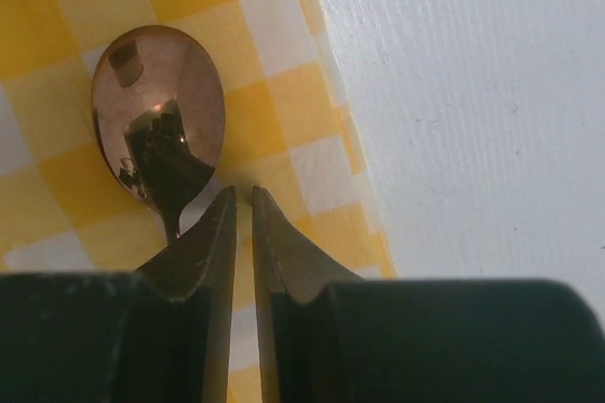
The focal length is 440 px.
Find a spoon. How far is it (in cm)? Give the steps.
Location: (157, 92)
Opposite edges: (158, 26), (158, 212)
Size in the image = 212 - 26 = 186 px
Real size ~ 5.8 cm
Depth = focal length * real size / size in the image = 440 * 5.8 / 186 = 13.7 cm
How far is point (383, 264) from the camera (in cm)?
16.7
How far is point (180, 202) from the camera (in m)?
0.142
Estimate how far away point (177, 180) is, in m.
0.139
